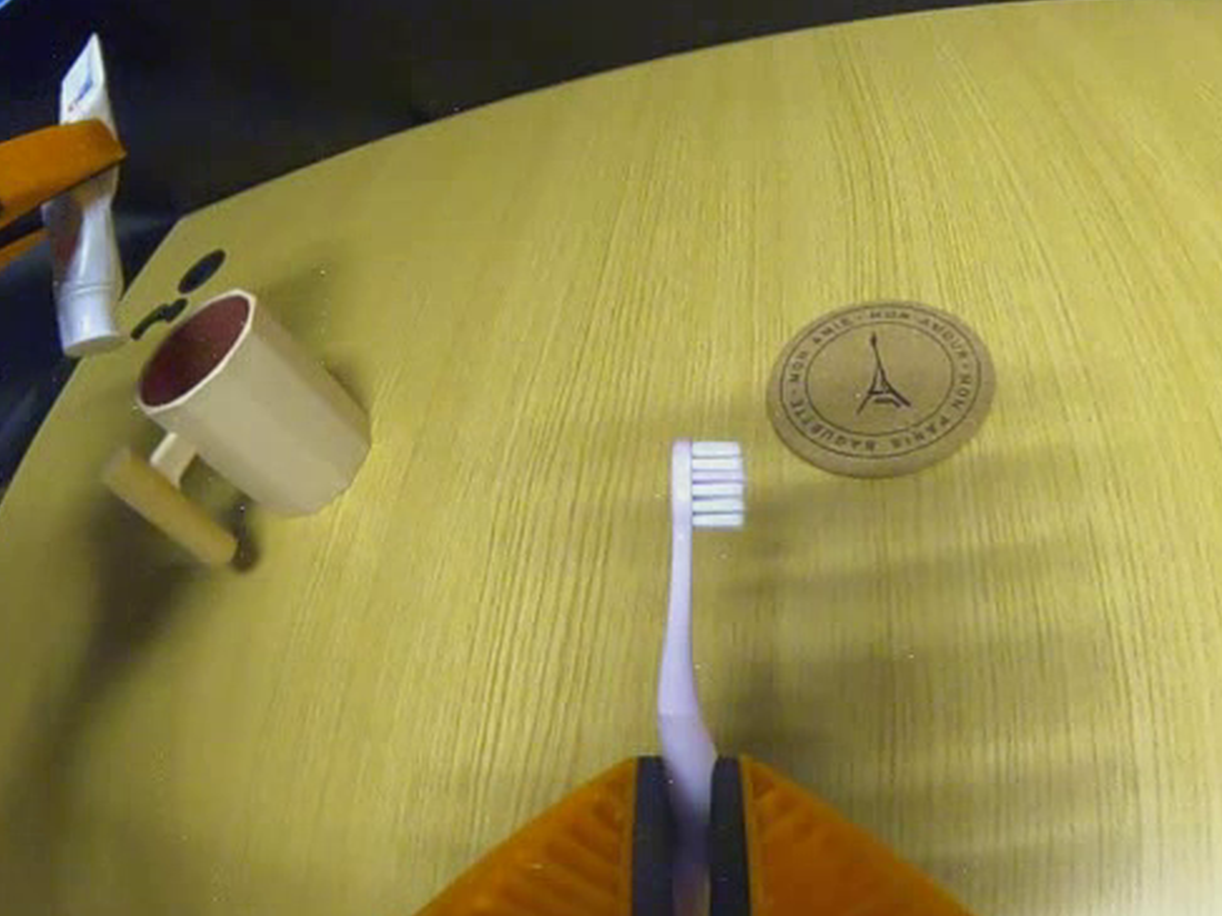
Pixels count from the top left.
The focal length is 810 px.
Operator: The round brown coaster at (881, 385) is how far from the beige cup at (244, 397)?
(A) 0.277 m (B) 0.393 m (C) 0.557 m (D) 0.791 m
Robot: (A) 0.277 m
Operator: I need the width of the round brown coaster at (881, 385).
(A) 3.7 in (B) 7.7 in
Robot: (A) 3.7 in
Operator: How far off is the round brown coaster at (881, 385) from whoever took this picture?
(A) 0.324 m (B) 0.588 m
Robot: (A) 0.324 m
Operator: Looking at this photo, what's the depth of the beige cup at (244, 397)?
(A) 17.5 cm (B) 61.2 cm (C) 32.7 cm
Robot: (C) 32.7 cm
